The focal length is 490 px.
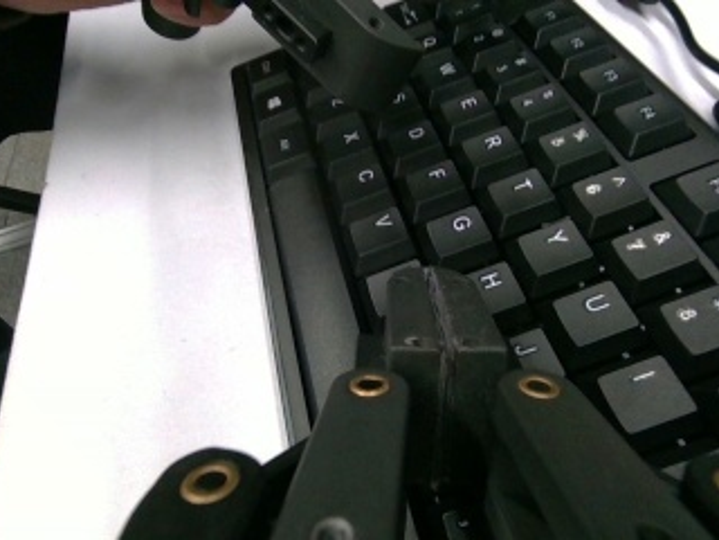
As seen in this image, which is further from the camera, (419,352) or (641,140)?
(641,140)

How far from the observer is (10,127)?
45.80 inches

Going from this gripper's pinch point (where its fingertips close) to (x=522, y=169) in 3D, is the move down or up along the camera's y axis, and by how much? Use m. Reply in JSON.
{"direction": "up", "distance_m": 0.035}

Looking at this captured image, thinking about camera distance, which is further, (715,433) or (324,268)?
(324,268)

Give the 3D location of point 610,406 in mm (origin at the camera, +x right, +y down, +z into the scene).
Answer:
(49, 27, 94)

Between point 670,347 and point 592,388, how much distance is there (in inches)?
0.73

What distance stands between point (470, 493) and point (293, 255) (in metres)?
0.082

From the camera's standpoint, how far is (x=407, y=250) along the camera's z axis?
128mm

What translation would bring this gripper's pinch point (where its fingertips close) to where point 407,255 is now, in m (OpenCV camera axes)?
(0.000, -0.010, 0.015)

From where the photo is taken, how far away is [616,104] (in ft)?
0.453

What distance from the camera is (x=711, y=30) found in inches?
6.78

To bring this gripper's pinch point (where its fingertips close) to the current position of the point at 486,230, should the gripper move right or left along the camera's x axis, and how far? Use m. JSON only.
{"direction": "right", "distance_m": 0.019}

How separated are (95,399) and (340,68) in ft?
0.391

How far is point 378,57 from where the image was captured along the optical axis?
0.130 m

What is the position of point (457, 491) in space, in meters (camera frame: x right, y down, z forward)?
(0.015, 0.035, 0.076)

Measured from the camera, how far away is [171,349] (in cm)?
15.0

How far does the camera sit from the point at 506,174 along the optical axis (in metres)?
0.136

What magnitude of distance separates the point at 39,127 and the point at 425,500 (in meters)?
1.379

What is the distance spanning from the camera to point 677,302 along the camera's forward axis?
0.329 feet

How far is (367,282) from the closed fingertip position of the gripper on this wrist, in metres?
0.017

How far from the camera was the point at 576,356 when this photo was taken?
0.102 m

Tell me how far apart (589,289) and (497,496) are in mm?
60

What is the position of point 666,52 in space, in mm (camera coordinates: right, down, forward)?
(111, -78, 171)

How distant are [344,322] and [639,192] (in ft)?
0.260

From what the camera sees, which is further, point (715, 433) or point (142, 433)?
point (142, 433)

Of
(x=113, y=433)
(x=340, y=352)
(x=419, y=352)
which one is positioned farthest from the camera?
(x=113, y=433)

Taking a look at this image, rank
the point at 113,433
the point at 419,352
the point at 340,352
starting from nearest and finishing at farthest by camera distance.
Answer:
1. the point at 419,352
2. the point at 340,352
3. the point at 113,433
